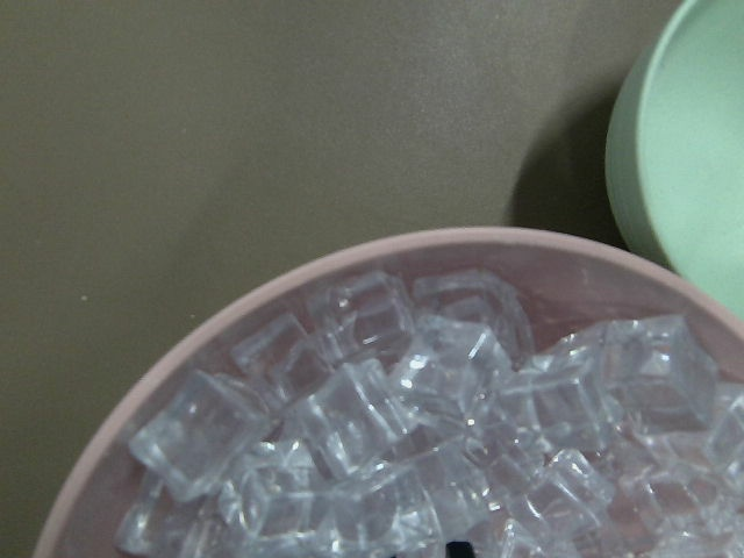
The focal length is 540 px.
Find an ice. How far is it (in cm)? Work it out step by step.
Location: (192, 438)
Edge pixels: (160, 474), (238, 393)
Size in the image = sqrt((238 - 160)**2 + (474 - 393)**2) = 112 px
True size ~ 2.6 cm
Depth = focal length * true size / size in the image = 540 * 2.6 / 112 = 12.5 cm
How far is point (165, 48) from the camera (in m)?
0.202
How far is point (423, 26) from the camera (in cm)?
21.4
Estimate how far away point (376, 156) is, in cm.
21.3
